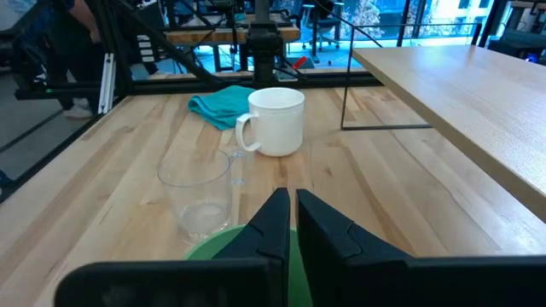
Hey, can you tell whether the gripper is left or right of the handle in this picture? right
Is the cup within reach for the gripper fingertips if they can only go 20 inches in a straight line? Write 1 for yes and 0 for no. 1
